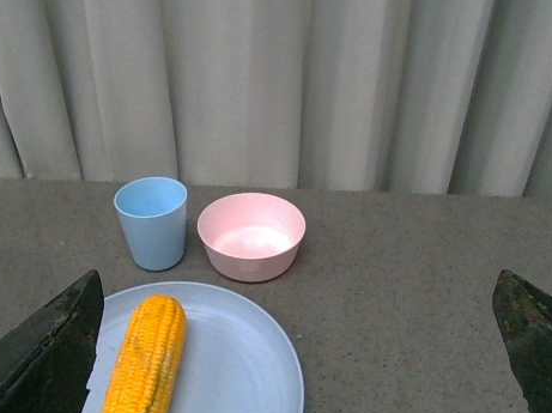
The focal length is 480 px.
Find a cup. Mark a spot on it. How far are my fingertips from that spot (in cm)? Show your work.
Where the fingertips would meet: at (287, 282), depth ≈ 10.0 cm
Cup: at (162, 196), depth ≈ 55.2 cm
Ahead = object depth - fingertip depth = 55.2 - 10.0 = 45.2 cm
Right of the fingertips ≈ -10.9 cm
Down from the fingertips ≈ 0.2 cm
Total distance = √(ahead² + right² + down²) = √(45.2² + (-10.9)² + 0.2²) = 46.5 cm
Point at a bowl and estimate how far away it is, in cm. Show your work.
Pixel: (250, 230)
Edges: (200, 237), (302, 237)
Size in pixels = 302 - 200 = 102 px
Actual size ≈ 11.4 cm
Depth = focal length × actual size / size in pixels = 480 × 11.4 / 102 = 53.6 cm
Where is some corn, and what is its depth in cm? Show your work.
Pixel: (141, 386)
Edges: (113, 372), (172, 387)
Size in pixels = √((172 - 113)² + (387 - 372)²) = 61 px
Actual size ≈ 4.7 cm
Depth = focal length × actual size / size in pixels = 480 × 4.7 / 61 = 37.0 cm
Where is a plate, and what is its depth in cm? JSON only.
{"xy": [240, 390], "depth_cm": 39.6}
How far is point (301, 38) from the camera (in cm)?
58.9
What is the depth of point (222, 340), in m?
0.440
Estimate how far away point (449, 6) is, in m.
0.560
